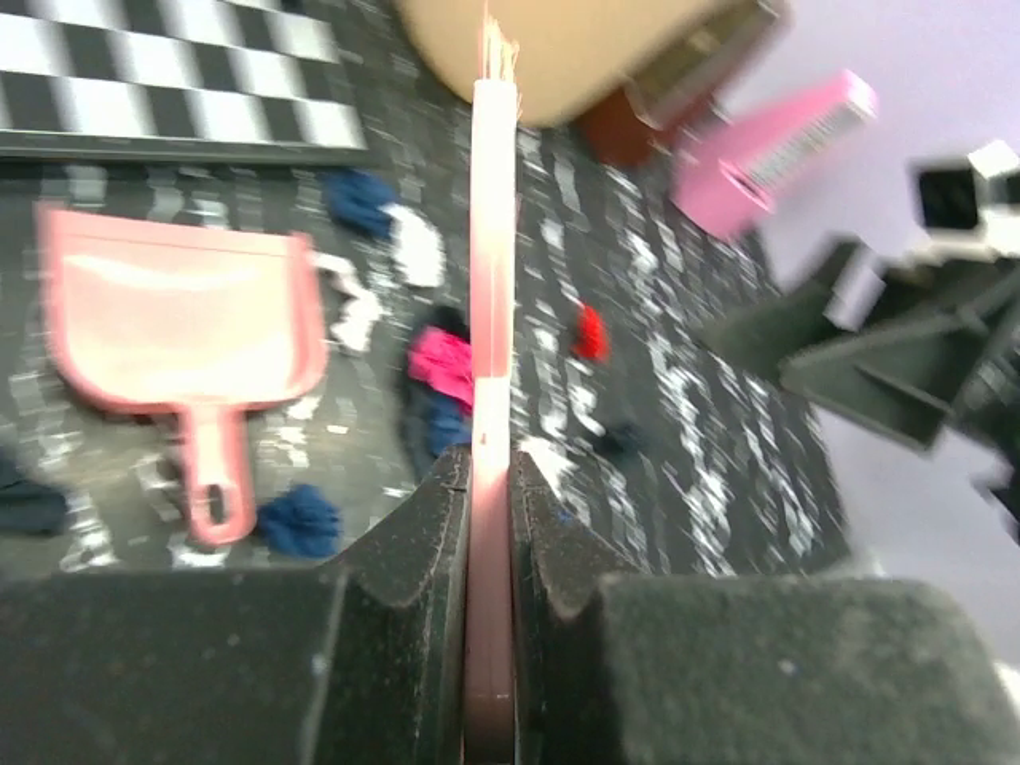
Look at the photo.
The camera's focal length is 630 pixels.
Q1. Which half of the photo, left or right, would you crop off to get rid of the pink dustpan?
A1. Left.

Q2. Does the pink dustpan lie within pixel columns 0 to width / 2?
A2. Yes.

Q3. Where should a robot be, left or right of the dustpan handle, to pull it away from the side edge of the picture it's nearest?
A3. Right.

